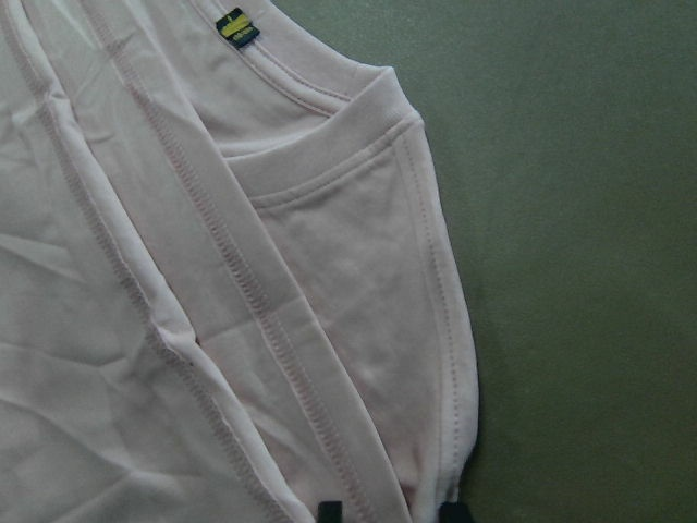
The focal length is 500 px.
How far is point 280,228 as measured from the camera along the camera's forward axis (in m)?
0.183

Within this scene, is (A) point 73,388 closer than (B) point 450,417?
No

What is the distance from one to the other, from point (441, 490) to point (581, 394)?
0.171 ft

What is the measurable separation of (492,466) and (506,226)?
76mm

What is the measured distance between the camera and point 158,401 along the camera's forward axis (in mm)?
182

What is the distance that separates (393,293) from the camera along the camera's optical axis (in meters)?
0.171

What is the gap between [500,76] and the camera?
0.573 feet

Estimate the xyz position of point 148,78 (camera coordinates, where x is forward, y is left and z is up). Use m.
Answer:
(0.202, 0.081, 0.073)

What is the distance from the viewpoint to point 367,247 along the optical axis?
17.5cm

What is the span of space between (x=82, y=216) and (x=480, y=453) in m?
0.171

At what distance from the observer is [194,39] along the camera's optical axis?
20.3cm

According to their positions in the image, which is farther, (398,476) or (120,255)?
(120,255)

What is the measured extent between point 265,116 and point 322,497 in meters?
0.137

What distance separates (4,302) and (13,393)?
0.037 meters

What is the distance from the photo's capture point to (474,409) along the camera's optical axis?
15.9 cm

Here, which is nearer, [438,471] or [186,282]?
[438,471]

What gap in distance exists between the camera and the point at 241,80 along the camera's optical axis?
196 millimetres

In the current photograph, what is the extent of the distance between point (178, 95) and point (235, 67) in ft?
0.083

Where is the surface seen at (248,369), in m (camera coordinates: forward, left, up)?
(0.177, 0.036, -0.039)

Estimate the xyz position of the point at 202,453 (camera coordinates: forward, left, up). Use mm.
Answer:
(176, 52, -68)

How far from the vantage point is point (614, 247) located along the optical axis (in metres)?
0.159
